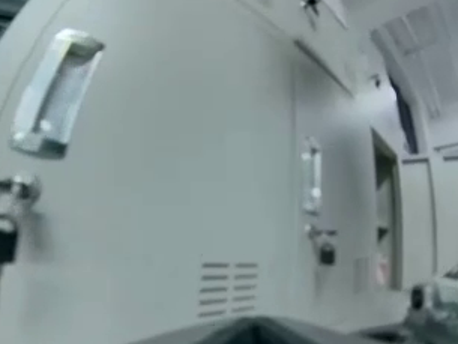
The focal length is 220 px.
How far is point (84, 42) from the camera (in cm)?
13.3
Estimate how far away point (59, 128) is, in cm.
12.4
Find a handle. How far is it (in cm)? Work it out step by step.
Location: (313, 150)
Opposite edges: (312, 138), (312, 214)
Span in pixels = 214 - 138 = 76 px
Real span: about 10.9 cm
Distance from the camera = focal length * real span / span in pixels = 220 * 10.9 / 76 = 31.6 cm
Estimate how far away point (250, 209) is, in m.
0.228
